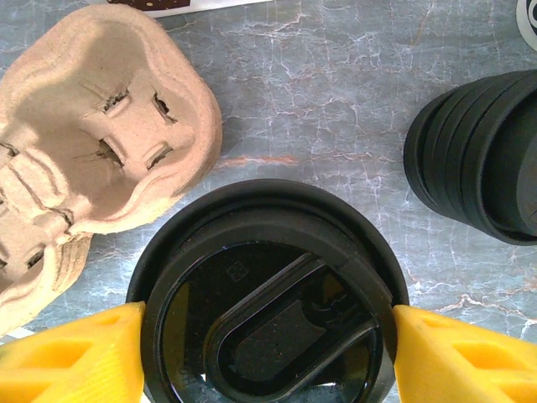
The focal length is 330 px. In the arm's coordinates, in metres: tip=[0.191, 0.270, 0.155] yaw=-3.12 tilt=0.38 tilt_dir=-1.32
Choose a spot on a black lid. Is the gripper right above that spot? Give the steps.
Black lid: at (271, 297)
Where the gripper would land: (273, 322)
Offset right in the image ≈ 0.000 m
Offset up in the image ≈ 0.010 m
Image right, in the arm's axes = (cos(yaw), sin(yaw)) = (cos(-3.12), sin(-3.12)) = (-1.000, -0.022)
Image up, in the arm's axes = (-sin(yaw), cos(yaw)) = (0.022, -1.000)
Move = offset right × image right + offset up × image up = 0.000 × (-1.000, -0.022) + 0.010 × (0.022, -1.000) = (0.000, -0.010) m
Goal = tip + move = (0.191, 0.270) + (0.000, -0.010) = (0.191, 0.260) m
Distance to move = √(0.000² + (-0.010)²) = 0.010 m
Lined up (within 0.02 m)? 0.010 < 0.02, so yes
